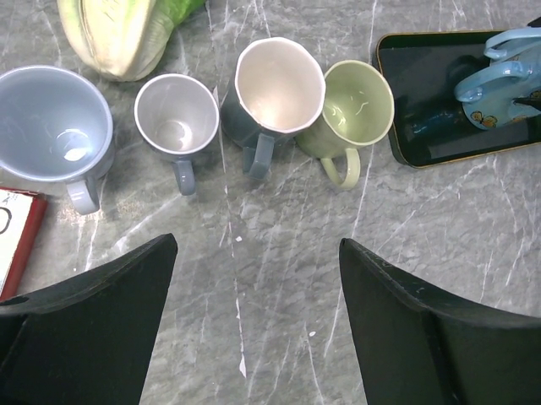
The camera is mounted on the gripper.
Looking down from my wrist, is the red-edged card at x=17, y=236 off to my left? yep
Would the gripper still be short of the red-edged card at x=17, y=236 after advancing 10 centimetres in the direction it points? nope
